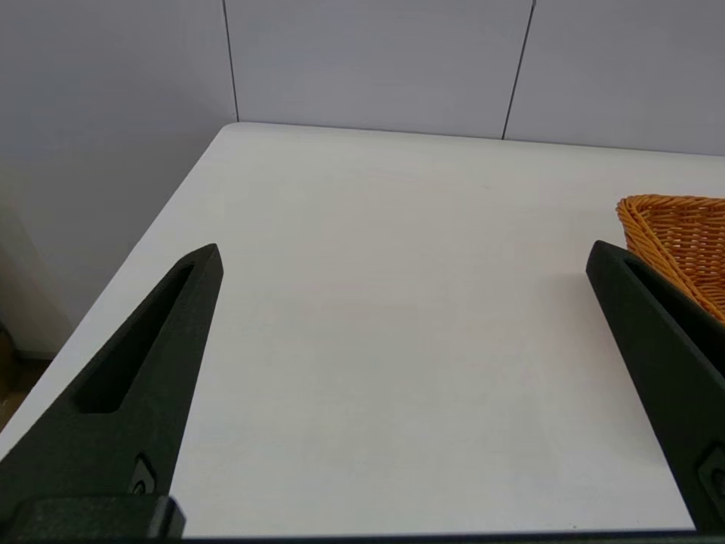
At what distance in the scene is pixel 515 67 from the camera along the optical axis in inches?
26.82

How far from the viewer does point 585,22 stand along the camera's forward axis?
25.23 inches

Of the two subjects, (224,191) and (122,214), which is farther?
(122,214)

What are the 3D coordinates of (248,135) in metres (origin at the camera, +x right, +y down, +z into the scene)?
(-0.163, -0.195, 0.705)

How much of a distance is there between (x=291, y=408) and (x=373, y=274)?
0.548 feet

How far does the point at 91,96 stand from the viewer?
771mm

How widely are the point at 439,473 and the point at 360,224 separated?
29.2 cm

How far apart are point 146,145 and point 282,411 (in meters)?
0.638

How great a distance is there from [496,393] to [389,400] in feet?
0.271

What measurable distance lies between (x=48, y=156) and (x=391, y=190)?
64.3cm

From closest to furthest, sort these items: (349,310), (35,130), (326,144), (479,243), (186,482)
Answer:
(186,482)
(349,310)
(479,243)
(326,144)
(35,130)

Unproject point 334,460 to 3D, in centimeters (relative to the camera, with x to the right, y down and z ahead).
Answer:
(-1.8, 12.3, 31.6)

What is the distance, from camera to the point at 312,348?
39.1 centimetres

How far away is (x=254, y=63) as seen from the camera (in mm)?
703

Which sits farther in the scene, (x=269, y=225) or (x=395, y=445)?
(x=269, y=225)

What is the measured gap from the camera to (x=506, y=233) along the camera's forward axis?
54.0cm

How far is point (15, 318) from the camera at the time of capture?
118.4cm

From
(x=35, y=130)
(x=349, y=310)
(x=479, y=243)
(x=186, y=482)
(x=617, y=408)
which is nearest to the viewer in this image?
(x=186, y=482)

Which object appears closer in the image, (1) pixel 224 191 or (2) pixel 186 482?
(2) pixel 186 482

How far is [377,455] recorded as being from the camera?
12.63 inches

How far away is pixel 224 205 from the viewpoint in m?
0.549

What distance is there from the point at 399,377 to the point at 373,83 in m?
0.486

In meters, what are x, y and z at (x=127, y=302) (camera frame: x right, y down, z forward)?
(-0.199, 0.026, 0.416)
